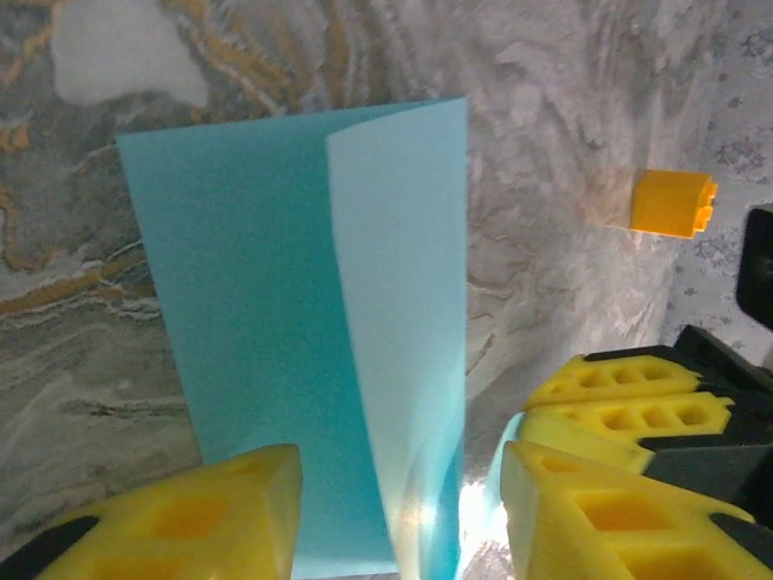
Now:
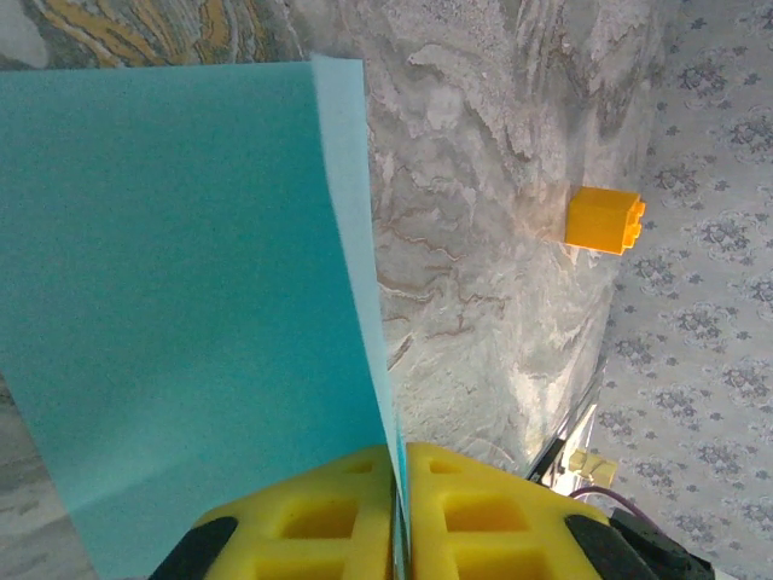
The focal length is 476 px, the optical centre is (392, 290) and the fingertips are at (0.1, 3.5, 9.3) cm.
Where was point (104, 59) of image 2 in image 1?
[249, 92]
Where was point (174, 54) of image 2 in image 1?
[304, 80]
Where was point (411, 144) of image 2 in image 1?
[497, 143]
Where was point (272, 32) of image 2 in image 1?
[382, 47]
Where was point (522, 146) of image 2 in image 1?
[593, 135]
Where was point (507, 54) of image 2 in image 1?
[581, 43]
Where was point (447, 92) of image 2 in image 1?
[528, 88]
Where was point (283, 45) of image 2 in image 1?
[391, 59]
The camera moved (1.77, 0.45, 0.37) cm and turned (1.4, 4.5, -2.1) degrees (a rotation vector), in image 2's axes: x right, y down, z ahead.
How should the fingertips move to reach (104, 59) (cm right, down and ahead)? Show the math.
Same point in image 1: (249, 92)
Lens distortion: small
Corrected for the turn = (249, 92) rotated by (-1.4, -4.5, 2.1) degrees = (216, 95)
Disparity in x = 216 - 104 = 112 px
Pixels from centre = 216 - 392 = -176 px
Depth = (focal length * move right - pixels from centre * move ahead) / disparity = (476 * 1.77 - (-176) * 0.37) / 112 = (842.52 - (-65.12)) / 112 = 907.64 / 112 = 8.1 cm
Right of the camera = (x - centre x) * depth / focal length = (104 - 392) * 8.1 / 476 = -4.9 cm
Down from the camera = (y - centre y) * depth / focal length = (59 - 290) * 8.1 / 476 = -3.9 cm
Offset = (right, down, depth) - fingertips = (-4.9, -3.9, 8.1) - (0.1, 3.5, 9.3) = (-5.0, -7.4, -1.2) cm
Between the fingers? no
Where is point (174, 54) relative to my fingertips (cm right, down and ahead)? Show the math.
Same point in image 1: (304, 80)
Lens distortion: small
Corrected for the turn = (304, 80) rotated by (-1.4, -4.5, 2.1) degrees = (274, 87)
Disparity in x = 274 - 174 = 100 px
Pixels from centre = 274 - 392 = -118 px
Depth = (focal length * move right - pixels from centre * move ahead) / disparity = (476 * 1.77 - (-118) * 0.37) / 100 = (842.52 - (-43.66)) / 100 = 886.18 / 100 = 8.9 cm
Right of the camera = (x - centre x) * depth / focal length = (174 - 392) * 8.9 / 476 = -4.1 cm
Down from the camera = (y - centre y) * depth / focal length = (54 - 290) * 8.9 / 476 = -4.4 cm
Offset = (right, down, depth) - fingertips = (-4.1, -4.4, 8.9) - (0.1, 3.5, 9.3) = (-4.2, -7.9, -0.4) cm
Between the fingers? no
